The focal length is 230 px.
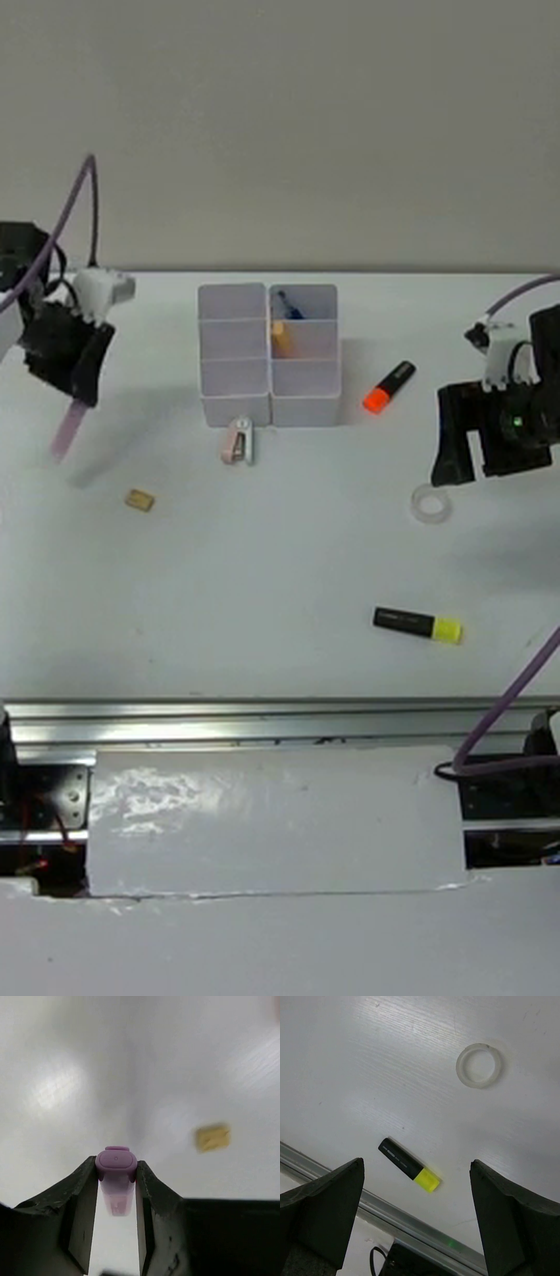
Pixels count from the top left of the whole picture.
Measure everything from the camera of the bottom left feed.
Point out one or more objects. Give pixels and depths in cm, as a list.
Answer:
- pink marker (116,1182): 13.7 cm
- tan eraser (213,1137): 25.3 cm

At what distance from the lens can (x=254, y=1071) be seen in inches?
9.34

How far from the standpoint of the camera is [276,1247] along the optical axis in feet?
0.101

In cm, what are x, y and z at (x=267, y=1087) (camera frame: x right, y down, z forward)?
(13.3, -5.0, 24.7)

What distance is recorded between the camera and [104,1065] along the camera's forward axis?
0.707 ft

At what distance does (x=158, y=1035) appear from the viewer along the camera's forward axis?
210 mm

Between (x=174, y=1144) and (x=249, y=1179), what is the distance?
11.8 cm

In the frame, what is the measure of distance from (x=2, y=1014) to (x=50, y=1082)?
0.217ft

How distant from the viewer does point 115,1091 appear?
0.746 ft

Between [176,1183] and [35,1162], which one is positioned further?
[176,1183]

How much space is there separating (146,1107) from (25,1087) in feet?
0.397

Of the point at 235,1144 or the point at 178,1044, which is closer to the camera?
the point at 178,1044

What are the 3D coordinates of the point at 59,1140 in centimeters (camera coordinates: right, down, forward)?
(-8.7, 0.5, 24.2)

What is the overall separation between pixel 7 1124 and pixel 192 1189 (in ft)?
0.753

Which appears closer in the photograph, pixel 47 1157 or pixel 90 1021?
pixel 90 1021

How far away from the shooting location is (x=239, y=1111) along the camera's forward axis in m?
0.255

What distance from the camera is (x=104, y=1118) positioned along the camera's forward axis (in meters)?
0.238

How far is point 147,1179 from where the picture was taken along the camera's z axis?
0.340 ft
